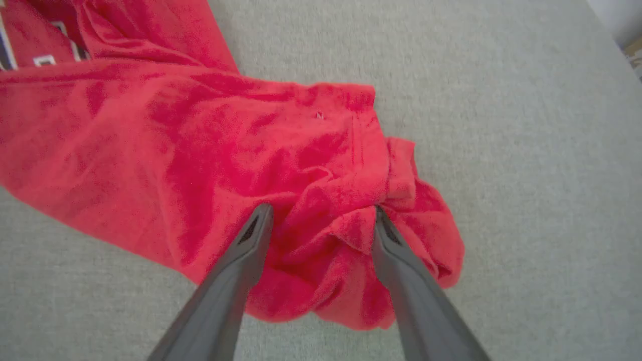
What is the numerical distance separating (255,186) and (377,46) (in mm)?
143

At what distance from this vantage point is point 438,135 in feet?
0.537

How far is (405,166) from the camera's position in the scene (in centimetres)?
12.0

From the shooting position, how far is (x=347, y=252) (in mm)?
110

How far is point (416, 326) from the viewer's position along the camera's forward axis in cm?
6.1

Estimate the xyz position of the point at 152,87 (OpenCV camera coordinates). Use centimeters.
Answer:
(-8.1, -4.5, 12.0)

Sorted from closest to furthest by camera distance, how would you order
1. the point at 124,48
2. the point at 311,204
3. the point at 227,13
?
the point at 311,204 < the point at 124,48 < the point at 227,13

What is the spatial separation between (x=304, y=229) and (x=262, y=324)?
5.8 centimetres

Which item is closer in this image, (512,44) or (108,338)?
(108,338)

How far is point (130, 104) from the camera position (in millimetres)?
119

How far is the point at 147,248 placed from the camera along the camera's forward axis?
0.413 feet

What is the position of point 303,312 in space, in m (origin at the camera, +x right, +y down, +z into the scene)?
(-0.006, 0.059, 0.109)

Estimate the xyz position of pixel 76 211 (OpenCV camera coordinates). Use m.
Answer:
(-0.120, 0.016, 0.119)

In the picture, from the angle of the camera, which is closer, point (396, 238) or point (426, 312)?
point (426, 312)

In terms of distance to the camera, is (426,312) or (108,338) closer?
(426,312)

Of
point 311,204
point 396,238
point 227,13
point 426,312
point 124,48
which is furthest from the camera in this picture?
point 227,13

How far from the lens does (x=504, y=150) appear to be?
163 mm

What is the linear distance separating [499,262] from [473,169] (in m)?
0.057

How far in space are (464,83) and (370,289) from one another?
0.161 metres

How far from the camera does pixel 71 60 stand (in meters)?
0.135

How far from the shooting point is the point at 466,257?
142 millimetres

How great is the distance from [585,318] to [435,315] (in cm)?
16.7

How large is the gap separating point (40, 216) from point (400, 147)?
0.200 metres
